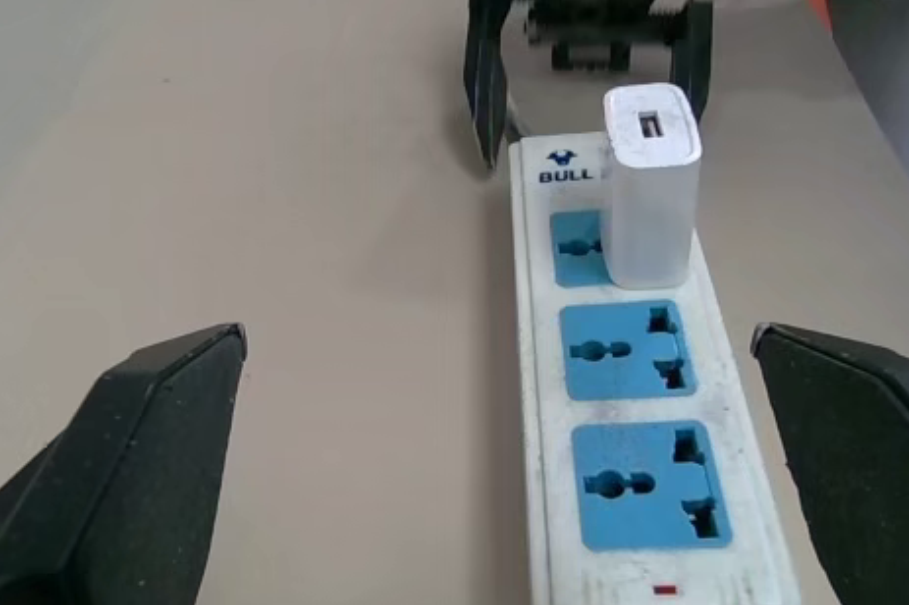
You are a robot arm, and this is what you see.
approx. length of the white charger - 6 cm
depth of the white charger - 20 cm
